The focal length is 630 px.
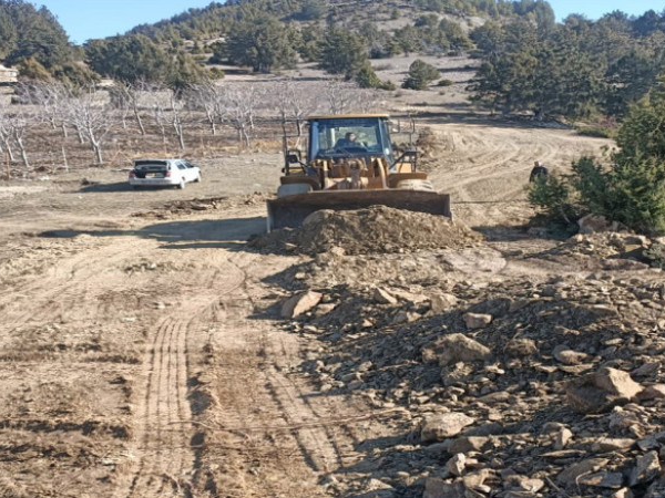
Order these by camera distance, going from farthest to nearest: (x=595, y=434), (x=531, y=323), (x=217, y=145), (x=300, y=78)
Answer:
(x=300, y=78) > (x=217, y=145) > (x=531, y=323) > (x=595, y=434)

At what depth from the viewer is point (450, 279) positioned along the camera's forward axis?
9552 millimetres

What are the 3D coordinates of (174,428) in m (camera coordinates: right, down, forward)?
(-1.35, 1.54, 5.43)

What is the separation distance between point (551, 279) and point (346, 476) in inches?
173

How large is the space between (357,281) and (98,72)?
214 feet

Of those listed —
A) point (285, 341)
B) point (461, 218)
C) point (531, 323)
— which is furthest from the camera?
point (461, 218)

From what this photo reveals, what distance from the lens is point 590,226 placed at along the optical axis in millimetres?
12616

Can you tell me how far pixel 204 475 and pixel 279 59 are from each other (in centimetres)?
7630

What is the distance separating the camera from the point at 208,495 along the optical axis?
14.4 feet

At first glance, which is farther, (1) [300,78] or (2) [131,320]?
(1) [300,78]

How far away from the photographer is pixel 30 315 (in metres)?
8.73

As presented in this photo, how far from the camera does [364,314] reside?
309 inches

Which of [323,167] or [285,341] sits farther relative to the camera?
[323,167]

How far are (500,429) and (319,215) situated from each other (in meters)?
7.76

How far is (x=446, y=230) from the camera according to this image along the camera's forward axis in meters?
12.2

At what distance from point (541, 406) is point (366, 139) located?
31.8 feet

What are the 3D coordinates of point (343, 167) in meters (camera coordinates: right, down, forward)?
(0.23, -1.74, 13.55)

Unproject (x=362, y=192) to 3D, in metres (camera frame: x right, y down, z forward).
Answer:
(0.60, -1.12, 12.44)

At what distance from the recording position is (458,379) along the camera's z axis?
581 centimetres

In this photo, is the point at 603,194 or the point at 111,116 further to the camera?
the point at 111,116

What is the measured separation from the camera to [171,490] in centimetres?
448

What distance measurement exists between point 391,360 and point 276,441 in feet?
5.93

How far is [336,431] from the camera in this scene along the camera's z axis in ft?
17.5
